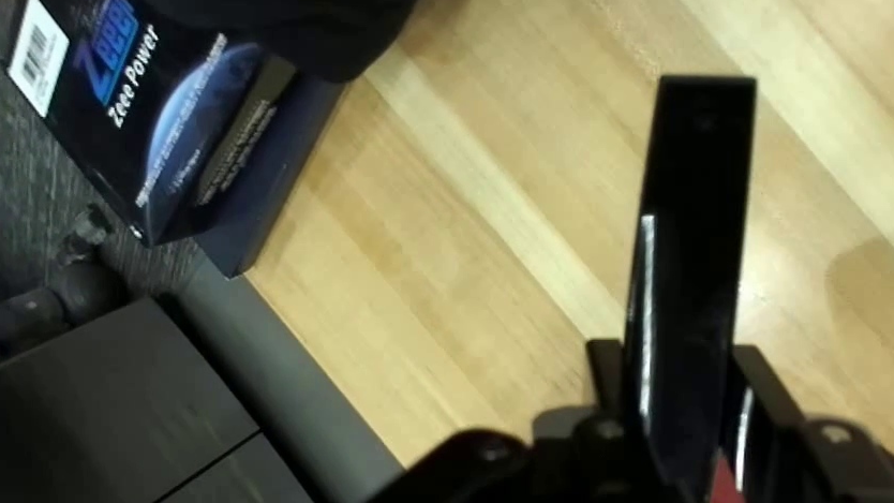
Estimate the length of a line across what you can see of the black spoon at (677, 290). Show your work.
Real size ≈ 2.1 cm
Endpoints: (630, 285), (738, 297)
Apparent size = √((738 - 630)² + (297 - 285)²) = 109 px
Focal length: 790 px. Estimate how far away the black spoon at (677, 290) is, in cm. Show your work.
Depth = focal length × real size / apparent size = 790 × 2.1 / 109 = 15.2 cm
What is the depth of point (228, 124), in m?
0.36
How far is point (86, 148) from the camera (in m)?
0.41
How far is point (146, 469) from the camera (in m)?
2.24
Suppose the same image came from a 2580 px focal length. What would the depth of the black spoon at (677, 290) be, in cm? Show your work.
Depth = focal length × real size / apparent size = 2580 × 2.1 / 109 = 49.7 cm
